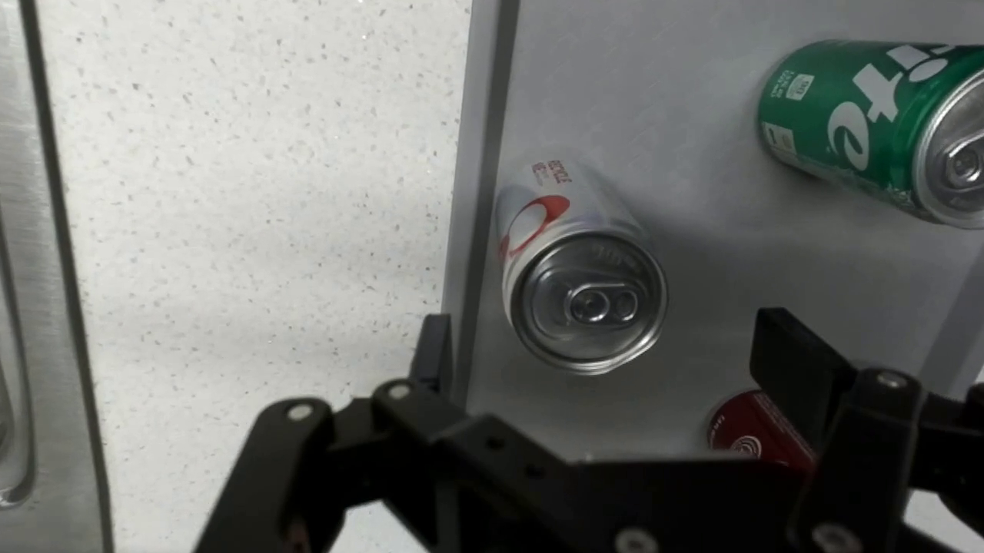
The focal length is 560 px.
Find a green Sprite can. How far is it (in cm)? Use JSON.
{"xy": [862, 116], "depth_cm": 19.4}
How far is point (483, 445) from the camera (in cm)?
8.9
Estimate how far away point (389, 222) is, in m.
0.28
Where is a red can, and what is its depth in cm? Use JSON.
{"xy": [753, 427], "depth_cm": 30.5}
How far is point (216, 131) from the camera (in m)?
0.26
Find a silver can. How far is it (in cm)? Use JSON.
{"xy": [573, 212], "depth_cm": 18.7}
